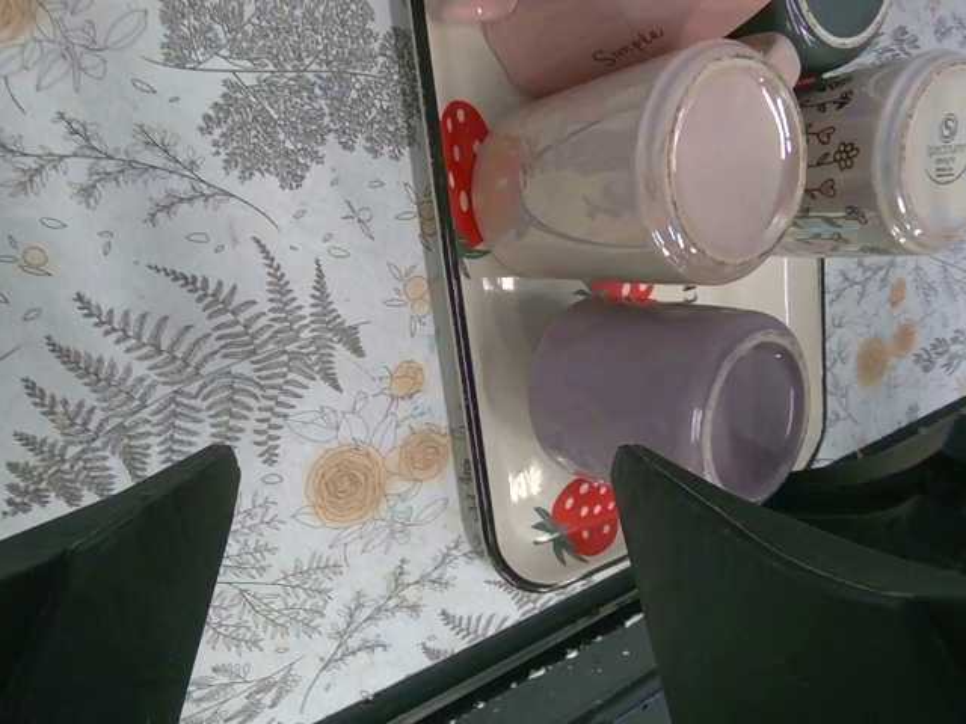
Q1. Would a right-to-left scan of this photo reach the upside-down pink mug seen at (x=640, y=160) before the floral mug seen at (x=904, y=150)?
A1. No.

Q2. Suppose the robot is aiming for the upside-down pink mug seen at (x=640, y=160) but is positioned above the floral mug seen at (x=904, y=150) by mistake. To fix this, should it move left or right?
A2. Left.

